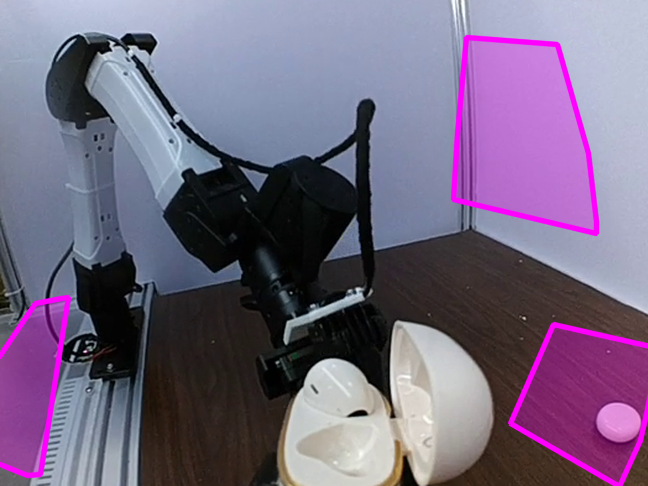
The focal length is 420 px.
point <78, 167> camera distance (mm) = 441
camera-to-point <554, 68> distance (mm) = 624
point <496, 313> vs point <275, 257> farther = point <496, 313>
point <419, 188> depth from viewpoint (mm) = 920
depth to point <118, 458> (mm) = 363
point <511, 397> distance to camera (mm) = 408
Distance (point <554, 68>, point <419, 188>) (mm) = 401
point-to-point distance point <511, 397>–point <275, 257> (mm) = 299
